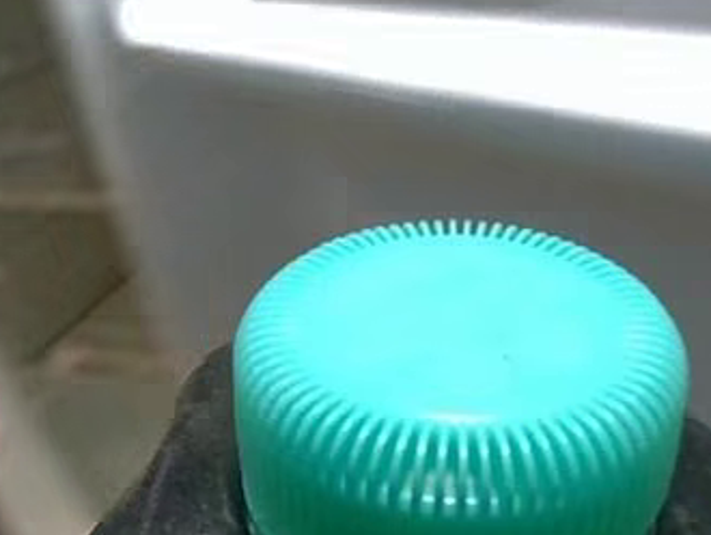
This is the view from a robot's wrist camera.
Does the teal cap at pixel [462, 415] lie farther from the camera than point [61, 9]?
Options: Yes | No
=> No
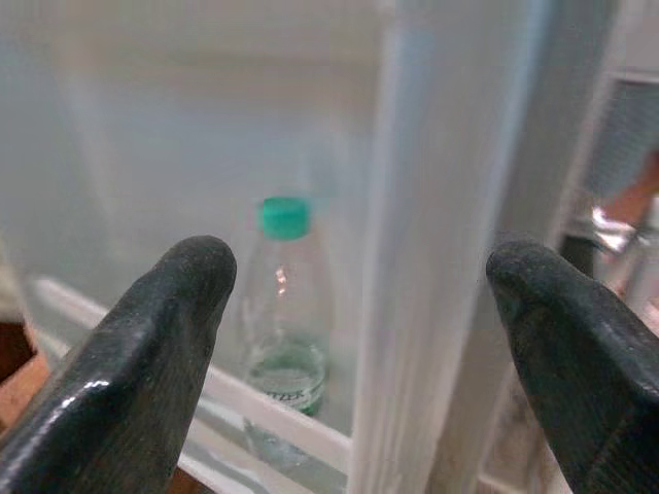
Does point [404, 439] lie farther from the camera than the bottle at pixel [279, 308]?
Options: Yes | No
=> No
